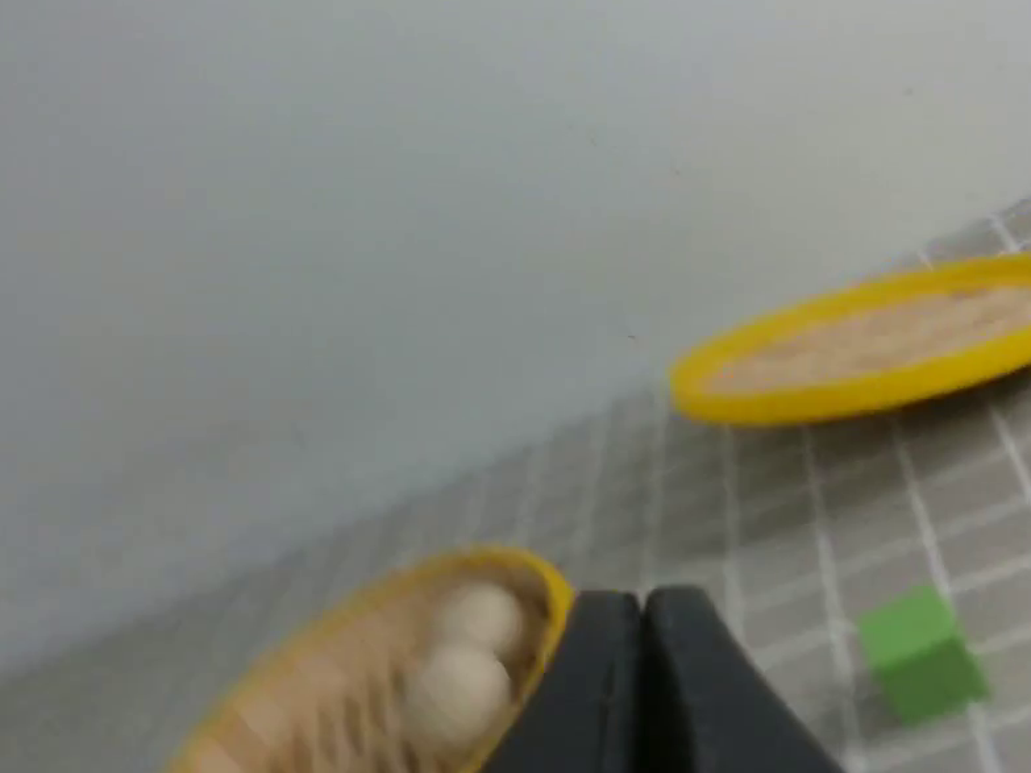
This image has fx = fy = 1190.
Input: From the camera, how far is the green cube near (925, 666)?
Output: The camera is 44.0 cm from the green cube near (925, 666).
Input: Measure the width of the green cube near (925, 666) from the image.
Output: My estimate is 3.6 cm.
